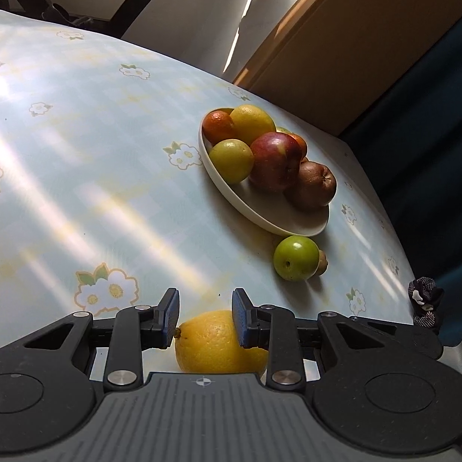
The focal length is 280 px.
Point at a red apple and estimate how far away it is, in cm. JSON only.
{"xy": [276, 152], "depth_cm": 27.4}
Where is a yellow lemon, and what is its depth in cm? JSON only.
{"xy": [208, 346], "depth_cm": 13.5}
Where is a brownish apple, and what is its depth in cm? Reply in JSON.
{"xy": [314, 189], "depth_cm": 30.9}
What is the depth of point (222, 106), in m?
0.398
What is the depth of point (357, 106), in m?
0.586
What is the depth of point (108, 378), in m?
0.061
